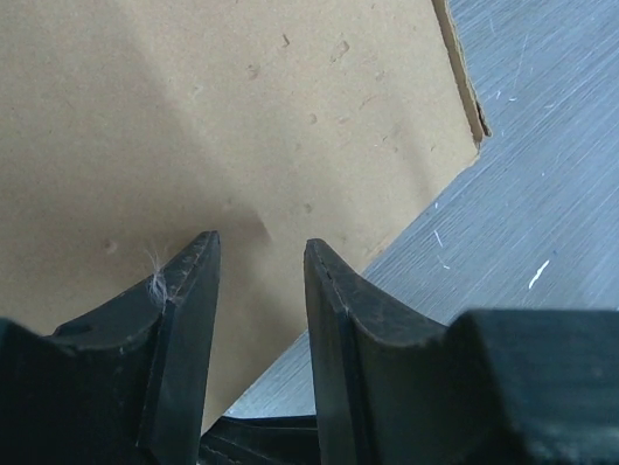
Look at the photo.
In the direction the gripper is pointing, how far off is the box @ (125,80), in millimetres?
16 mm
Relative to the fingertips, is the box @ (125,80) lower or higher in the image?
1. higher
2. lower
1
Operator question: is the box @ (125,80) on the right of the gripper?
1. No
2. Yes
1
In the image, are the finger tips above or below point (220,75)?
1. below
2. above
1
